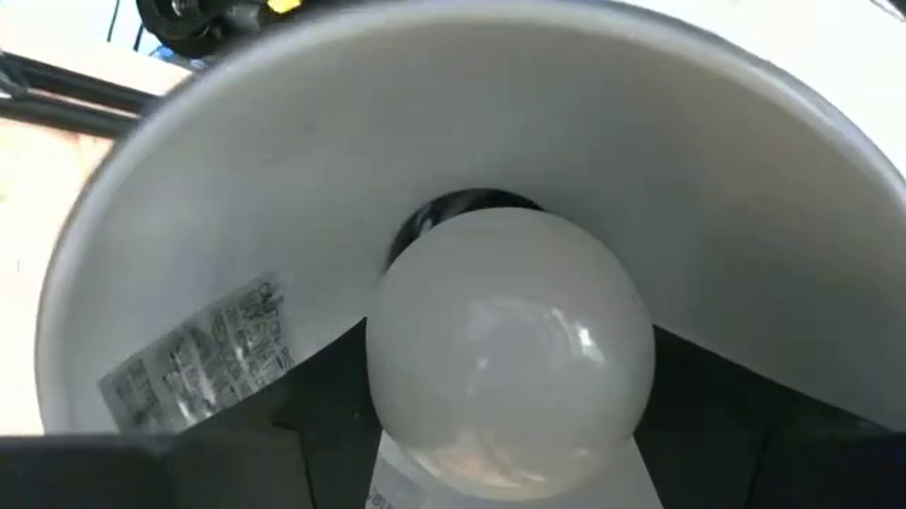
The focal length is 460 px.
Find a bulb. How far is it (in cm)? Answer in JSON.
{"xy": [511, 334], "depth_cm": 7.4}
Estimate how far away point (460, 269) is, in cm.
7.7
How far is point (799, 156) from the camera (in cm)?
7.0
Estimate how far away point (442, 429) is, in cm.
7.7
